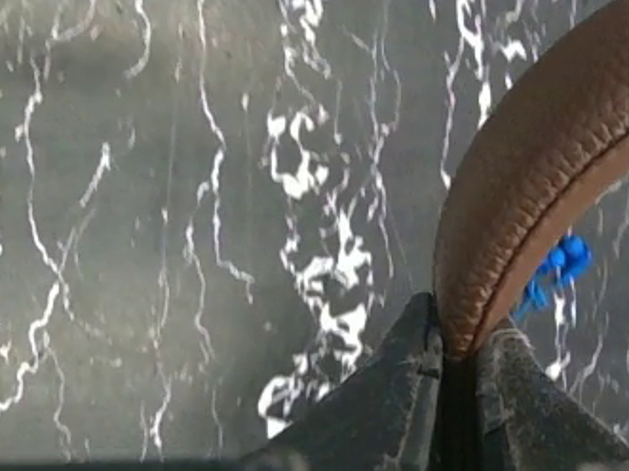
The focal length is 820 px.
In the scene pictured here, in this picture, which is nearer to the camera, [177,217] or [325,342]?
[177,217]

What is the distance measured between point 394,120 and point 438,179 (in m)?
0.044

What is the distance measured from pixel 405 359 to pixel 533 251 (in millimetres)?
22

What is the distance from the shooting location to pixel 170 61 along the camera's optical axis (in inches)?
14.71

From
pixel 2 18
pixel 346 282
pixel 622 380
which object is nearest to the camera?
pixel 2 18

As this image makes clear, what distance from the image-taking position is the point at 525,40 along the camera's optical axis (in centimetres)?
46.3

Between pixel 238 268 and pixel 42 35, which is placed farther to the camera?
pixel 238 268

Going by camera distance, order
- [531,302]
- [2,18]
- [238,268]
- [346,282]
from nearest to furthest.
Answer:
1. [2,18]
2. [238,268]
3. [346,282]
4. [531,302]

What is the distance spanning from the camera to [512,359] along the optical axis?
0.105 m

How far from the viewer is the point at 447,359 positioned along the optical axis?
0.380ft

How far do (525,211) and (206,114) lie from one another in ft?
0.962

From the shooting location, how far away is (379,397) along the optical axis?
0.309ft

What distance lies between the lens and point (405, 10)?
0.422 metres

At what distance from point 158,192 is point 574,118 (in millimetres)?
297

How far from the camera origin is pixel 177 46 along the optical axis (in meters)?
0.374

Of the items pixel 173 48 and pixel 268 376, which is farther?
pixel 268 376

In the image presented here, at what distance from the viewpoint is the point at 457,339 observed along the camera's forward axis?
0.114 metres

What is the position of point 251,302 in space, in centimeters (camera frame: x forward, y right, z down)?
(41.2, -2.8, 3.2)

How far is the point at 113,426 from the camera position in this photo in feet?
1.286

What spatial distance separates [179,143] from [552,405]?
31.1 centimetres

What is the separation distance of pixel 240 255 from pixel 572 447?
33.4cm

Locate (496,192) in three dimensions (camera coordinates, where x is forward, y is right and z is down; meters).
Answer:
(0.111, 0.025, -0.006)

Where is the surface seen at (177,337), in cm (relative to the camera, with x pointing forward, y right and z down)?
(39.8, -6.1, 4.6)
